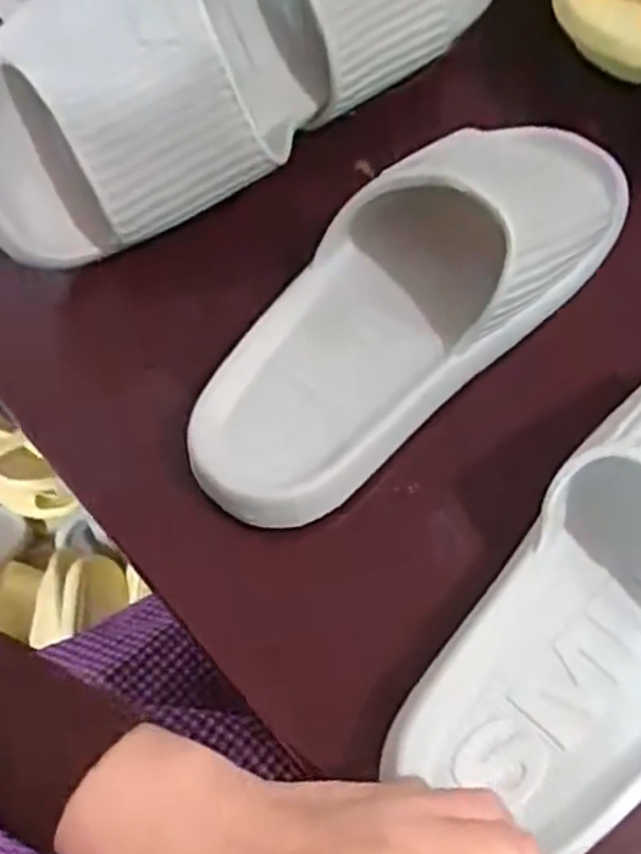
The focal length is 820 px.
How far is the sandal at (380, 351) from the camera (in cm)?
38.3
